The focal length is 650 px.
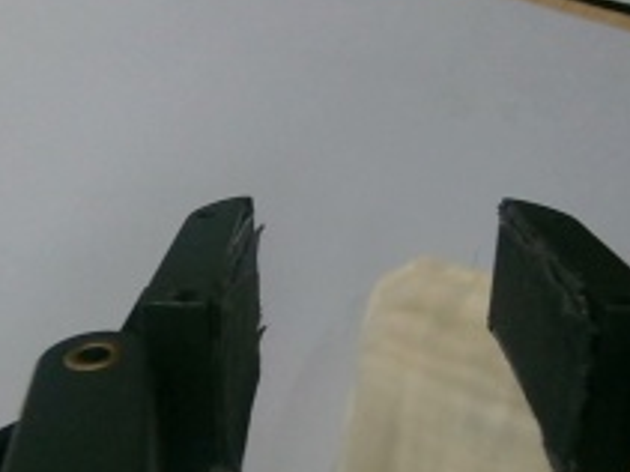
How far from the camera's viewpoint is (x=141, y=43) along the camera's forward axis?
10.36 inches

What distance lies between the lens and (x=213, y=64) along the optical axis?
9.92 inches

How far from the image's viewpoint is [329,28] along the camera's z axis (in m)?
0.260

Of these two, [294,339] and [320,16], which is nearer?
[294,339]

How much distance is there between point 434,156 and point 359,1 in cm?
9.3

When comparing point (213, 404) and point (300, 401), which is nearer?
point (213, 404)

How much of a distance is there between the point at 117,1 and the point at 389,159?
147 millimetres

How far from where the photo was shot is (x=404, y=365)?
0.168 m

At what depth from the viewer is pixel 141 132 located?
0.232 metres

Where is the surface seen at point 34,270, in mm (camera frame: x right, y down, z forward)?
(-85, 11, 199)

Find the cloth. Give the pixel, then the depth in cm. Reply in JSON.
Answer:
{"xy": [449, 461], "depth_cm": 15.1}

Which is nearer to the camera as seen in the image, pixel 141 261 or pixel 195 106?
pixel 141 261

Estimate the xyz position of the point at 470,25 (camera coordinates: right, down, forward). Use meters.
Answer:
(0.061, -0.082, 0.255)

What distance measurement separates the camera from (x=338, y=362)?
17.0cm

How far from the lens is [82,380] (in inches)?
2.75

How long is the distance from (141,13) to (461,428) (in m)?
0.213

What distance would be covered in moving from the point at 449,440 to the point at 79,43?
0.212 m

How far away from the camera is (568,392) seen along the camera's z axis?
0.270ft
